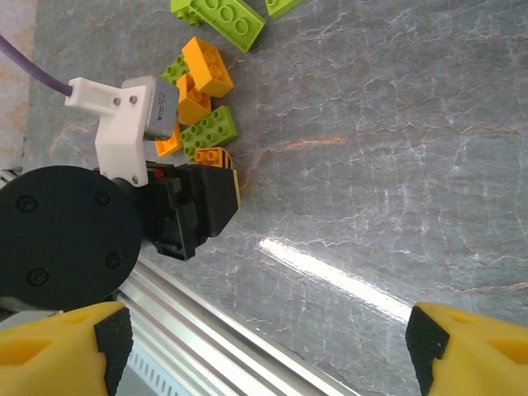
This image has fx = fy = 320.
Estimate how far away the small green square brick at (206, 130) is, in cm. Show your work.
True size ~ 2.9 cm
Edge pixels: (201, 121), (216, 145)
Apparent size = sqrt((216 - 201)**2 + (145 - 121)**2) = 28 px
Depth = focal length * true size / apparent size = 320 * 2.9 / 28 = 33.1 cm
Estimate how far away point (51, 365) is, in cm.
6.1
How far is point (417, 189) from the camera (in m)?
0.227
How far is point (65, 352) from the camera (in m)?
0.065
